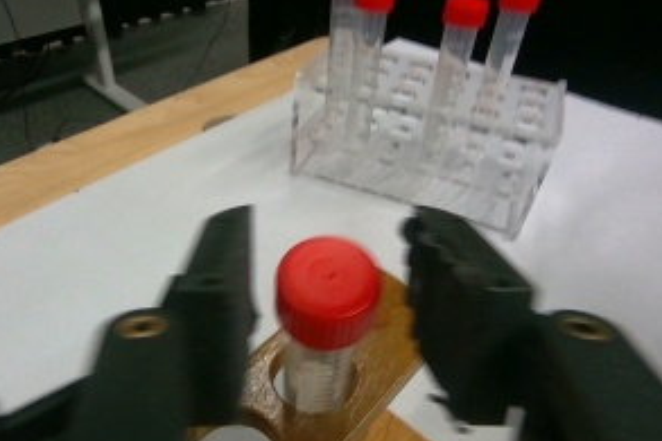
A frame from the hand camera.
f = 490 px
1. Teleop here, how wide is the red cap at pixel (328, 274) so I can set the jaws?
About 17 millimetres
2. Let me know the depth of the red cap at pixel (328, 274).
About 83 millimetres
